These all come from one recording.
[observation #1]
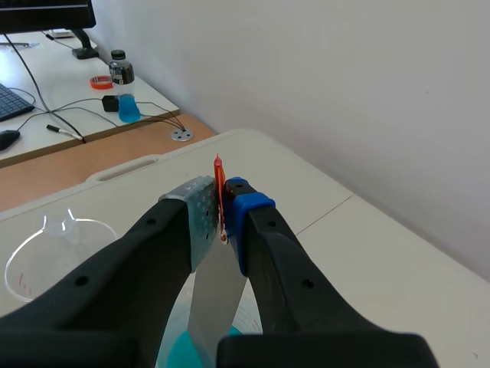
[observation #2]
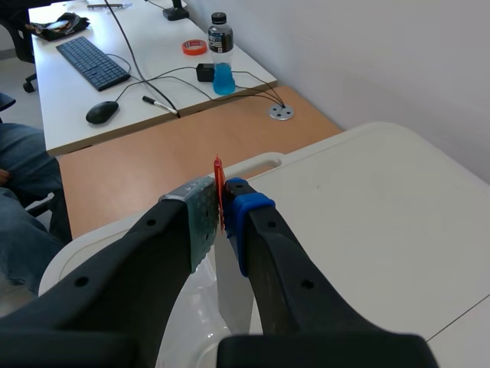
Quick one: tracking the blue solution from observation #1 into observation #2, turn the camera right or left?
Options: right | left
right

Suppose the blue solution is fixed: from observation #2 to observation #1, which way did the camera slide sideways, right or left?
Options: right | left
right

